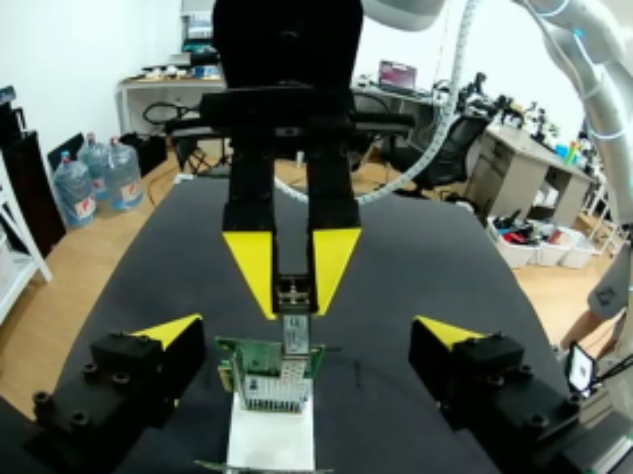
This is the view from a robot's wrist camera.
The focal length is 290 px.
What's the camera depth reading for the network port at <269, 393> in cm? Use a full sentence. From the lens, the network port at <269, 393> is about 19.8 cm away.
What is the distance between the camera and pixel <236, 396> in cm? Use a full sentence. The estimated depth of pixel <236, 396> from the camera is 24.6 cm.
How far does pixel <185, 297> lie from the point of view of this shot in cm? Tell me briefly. Along the camera's viewing axis, pixel <185, 297> is 34.5 cm out.
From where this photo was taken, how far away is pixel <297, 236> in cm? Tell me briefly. The depth at pixel <297, 236> is 47.7 cm.
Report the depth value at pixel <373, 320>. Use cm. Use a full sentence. From where the picture was taken, pixel <373, 320> is about 36.1 cm away.
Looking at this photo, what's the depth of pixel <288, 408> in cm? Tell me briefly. The depth at pixel <288, 408> is 22.3 cm.
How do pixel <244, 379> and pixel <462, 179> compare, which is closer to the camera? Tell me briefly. Depth-wise, of pixel <244, 379> and pixel <462, 179>, the nearer is pixel <244, 379>.
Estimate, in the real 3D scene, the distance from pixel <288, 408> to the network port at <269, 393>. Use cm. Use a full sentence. The actual distance between pixel <288, 408> and the network port at <269, 393> is close to 4.2 cm.
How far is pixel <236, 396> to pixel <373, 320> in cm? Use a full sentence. Taking depth into account, pixel <236, 396> and pixel <373, 320> are 19.8 cm apart.
